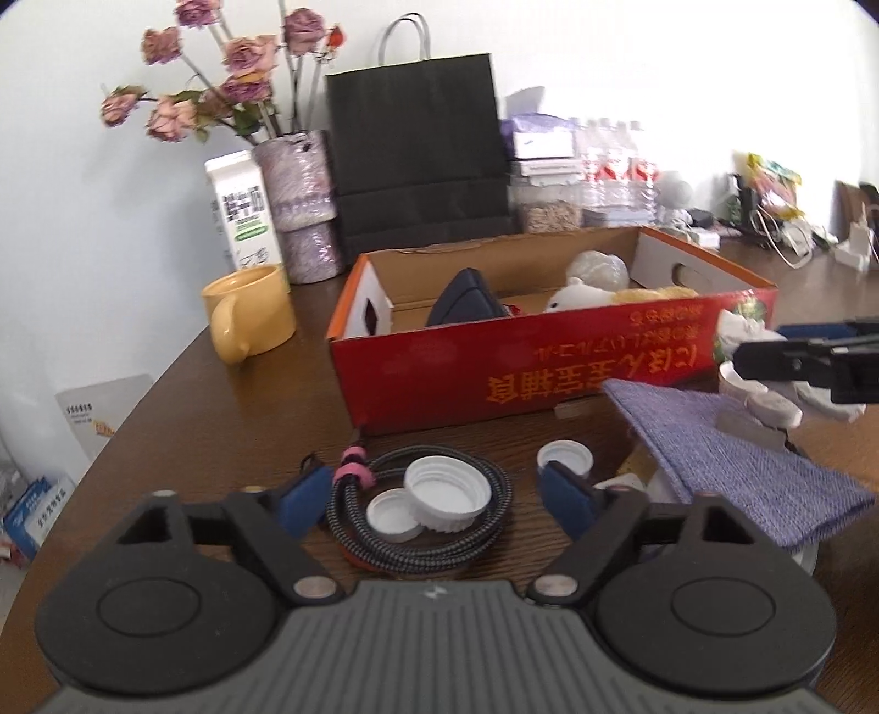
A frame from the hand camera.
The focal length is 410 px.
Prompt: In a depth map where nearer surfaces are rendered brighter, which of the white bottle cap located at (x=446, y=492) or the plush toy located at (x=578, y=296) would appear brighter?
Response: The white bottle cap.

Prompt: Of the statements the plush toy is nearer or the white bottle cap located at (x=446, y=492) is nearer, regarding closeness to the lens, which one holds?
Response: The white bottle cap is nearer.

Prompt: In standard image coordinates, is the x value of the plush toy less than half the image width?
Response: No.

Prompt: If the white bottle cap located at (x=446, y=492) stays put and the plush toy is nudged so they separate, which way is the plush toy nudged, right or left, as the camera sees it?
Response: Right.

